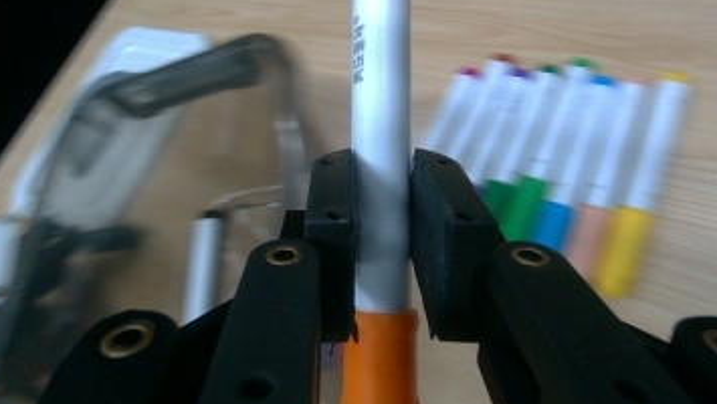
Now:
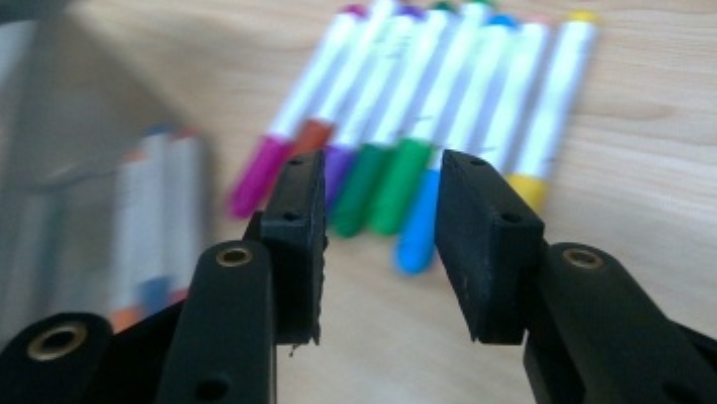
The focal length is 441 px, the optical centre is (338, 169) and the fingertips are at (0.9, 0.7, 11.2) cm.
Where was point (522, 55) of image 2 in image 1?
[623, 108]
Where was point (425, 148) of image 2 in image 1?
[540, 184]
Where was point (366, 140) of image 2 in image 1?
[490, 178]
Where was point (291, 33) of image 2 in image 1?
[415, 89]
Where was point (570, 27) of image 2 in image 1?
[665, 84]
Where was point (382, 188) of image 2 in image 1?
[507, 218]
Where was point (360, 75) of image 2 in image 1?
[481, 125]
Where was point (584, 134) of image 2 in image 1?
[684, 174]
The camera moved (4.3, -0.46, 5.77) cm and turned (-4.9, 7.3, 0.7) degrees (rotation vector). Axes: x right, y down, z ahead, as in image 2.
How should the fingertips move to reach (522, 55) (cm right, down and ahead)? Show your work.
Same point in image 1: (623, 108)
Lens distortion: small, but the point shifts too little to triangulate reliably
Estimated depth ≈ 20.6 cm
Right of the camera = (x - centre x) * depth / focal length = (522 - 338) * 20.6 / 441 = 8.6 cm
Down from the camera = (y - centre y) * depth / focal length = (55 - 169) * 20.6 / 441 = -5.3 cm
From the fingertips = (right, down, depth) - fingertips = (8.6, -5.3, 20.6) - (0.9, 0.7, 11.2) = (7.7, -6.0, 9.4) cm
Would the fingertips close on that exact spot? no
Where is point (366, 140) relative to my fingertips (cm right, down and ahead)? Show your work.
Same point in image 1: (490, 178)
Lens distortion: small
Corrected for the turn = (490, 178) rotated by (4.9, -7.3, -0.7) degrees = (430, 139)
Parallax in x = 430 - 366 = 64 px
Pixels from centre = 430 - 338 = 92 px
Depth = (focal length * move right - pixels from centre * move ahead) / parallax = (441 * 4.3 - 92 * 5.77) / 64 = (1896.3 - 530.84) / 64 = 1365.46 / 64 = 21.3 cm
Right of the camera = (x - centre x) * depth / focal length = (366 - 338) * 21.3 / 441 = 1.4 cm
Down from the camera = (y - centre y) * depth / focal length = (140 - 169) * 21.3 / 441 = -1.4 cm
From the fingertips = (right, down, depth) - fingertips = (1.4, -1.4, 21.3) - (0.9, 0.7, 11.2) = (0.5, -2.1, 10.1) cm
Would the fingertips close on that exact spot? no
